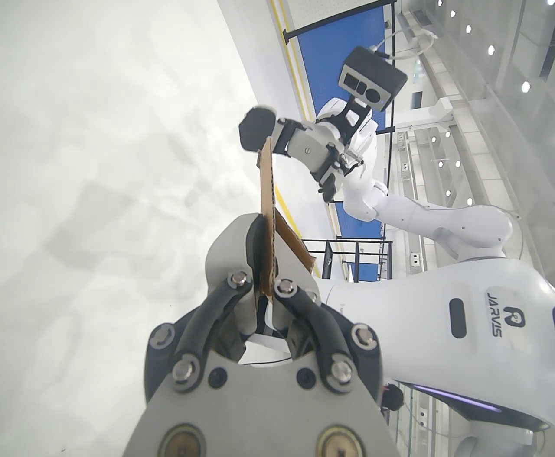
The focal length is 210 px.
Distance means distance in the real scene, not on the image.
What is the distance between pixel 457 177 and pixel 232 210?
5844mm

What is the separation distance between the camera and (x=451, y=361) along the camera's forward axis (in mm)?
323

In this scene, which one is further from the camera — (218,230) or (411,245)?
(411,245)

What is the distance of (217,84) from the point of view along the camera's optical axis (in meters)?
0.433

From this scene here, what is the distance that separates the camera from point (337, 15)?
205.0 cm

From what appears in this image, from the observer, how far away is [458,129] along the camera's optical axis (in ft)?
14.017

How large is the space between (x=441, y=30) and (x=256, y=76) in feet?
19.428

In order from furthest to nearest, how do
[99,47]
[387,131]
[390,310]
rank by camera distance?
[387,131]
[390,310]
[99,47]

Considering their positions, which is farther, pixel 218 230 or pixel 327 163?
pixel 218 230

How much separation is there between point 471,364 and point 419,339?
0.271 ft

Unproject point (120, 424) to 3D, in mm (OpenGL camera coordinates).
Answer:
(-195, -260, -255)

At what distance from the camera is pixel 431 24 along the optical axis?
14.170 feet

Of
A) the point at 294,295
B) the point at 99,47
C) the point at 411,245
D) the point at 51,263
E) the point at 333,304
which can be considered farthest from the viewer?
the point at 411,245

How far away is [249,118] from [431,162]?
20.508 feet

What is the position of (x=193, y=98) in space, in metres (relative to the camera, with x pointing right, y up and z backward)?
(-0.132, 0.247, -0.373)

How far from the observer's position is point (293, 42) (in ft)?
7.892

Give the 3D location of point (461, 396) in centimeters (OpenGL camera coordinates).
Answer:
(32.8, -27.4, -30.8)

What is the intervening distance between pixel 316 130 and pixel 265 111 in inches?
3.00

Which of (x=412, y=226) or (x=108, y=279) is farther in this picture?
(x=412, y=226)

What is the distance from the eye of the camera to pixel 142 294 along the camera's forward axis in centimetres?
29.2

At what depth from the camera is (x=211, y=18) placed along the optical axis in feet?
1.324

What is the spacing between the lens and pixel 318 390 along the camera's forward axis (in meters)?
0.055

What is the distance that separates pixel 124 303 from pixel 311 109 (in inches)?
139.20
